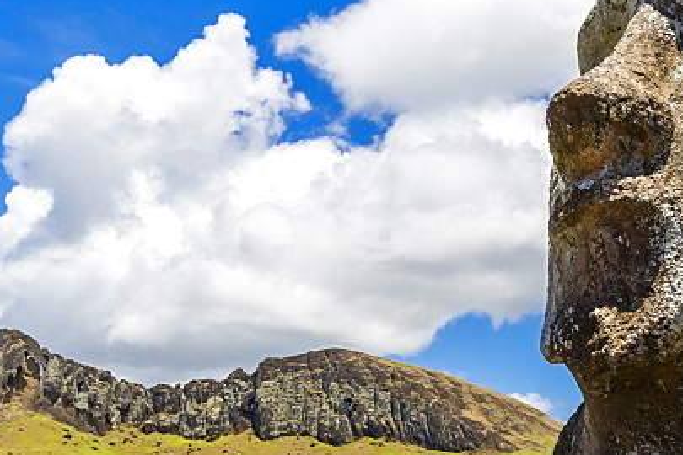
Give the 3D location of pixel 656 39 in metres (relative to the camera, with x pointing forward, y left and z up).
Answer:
(3.16, -1.04, 0.62)

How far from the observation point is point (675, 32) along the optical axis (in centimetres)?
319

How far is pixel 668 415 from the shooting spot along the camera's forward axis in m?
2.72

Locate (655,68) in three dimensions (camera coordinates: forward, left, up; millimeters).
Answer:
(3062, -1003, 507)

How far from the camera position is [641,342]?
2.59 meters

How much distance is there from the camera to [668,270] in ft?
8.63

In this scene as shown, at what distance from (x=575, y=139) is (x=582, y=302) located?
49 centimetres

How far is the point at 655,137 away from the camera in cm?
283

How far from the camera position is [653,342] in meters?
2.58

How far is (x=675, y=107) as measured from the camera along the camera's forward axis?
9.51 feet

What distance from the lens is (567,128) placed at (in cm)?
290

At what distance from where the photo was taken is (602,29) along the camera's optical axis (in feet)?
11.9

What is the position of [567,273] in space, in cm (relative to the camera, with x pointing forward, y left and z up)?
(291, -69, -14)
